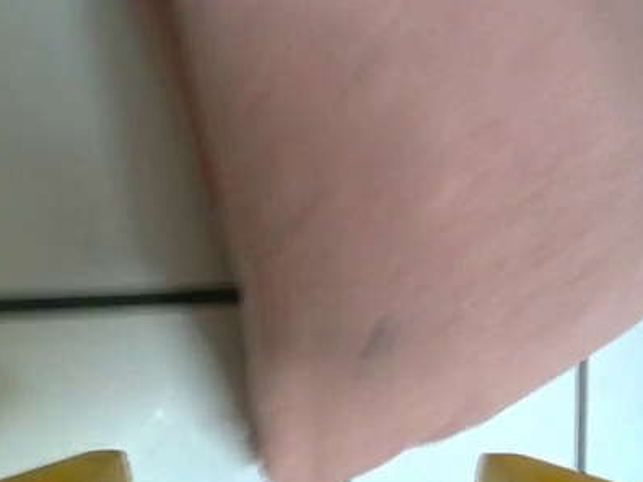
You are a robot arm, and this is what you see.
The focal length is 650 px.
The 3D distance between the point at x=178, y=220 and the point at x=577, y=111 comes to 123 mm.
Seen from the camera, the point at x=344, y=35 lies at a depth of 141 mm.
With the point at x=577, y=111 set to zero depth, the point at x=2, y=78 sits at -82 mm.
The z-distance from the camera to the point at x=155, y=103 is 121 mm.
